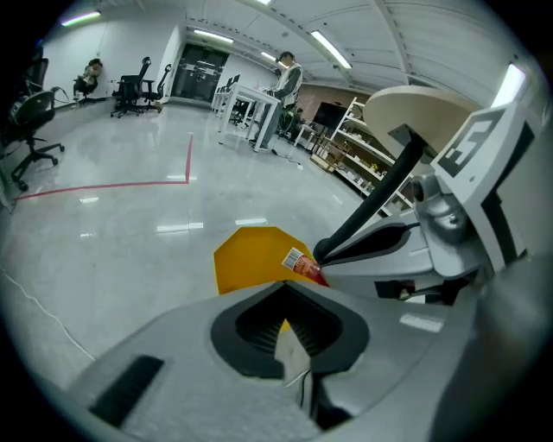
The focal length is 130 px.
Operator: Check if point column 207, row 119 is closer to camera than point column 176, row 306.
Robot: no
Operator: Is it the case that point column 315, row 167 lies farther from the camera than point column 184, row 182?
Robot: yes
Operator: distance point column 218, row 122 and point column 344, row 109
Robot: roughly 3.25 m
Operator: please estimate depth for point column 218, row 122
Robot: roughly 2.53 m
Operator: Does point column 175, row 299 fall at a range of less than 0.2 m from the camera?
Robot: no
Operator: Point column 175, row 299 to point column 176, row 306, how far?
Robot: roughly 0.02 m
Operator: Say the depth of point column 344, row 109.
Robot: roughly 2.65 m
